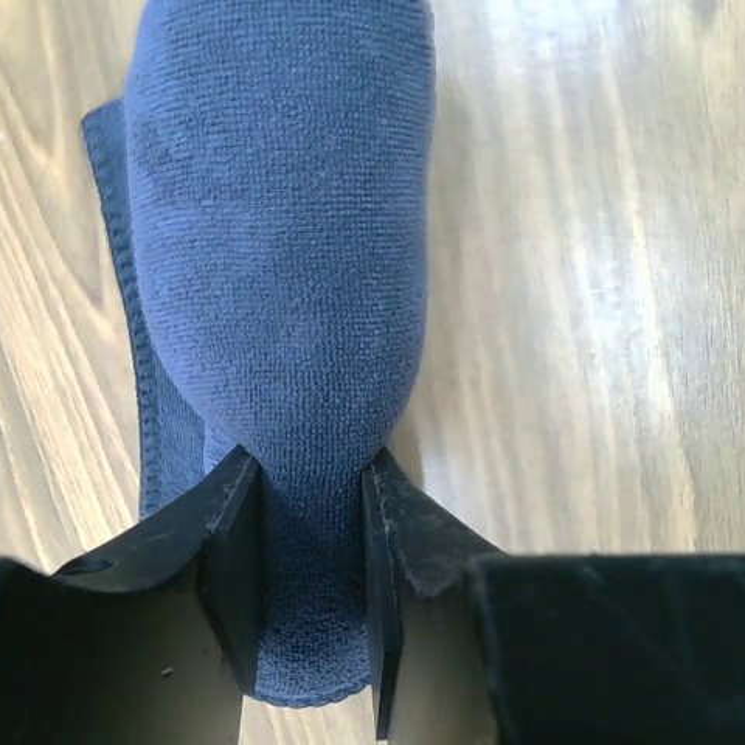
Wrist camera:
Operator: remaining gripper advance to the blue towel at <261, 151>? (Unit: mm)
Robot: In the pointing direction, the distance still to close between the jaws and the blue towel at <261, 151> is 17 mm.
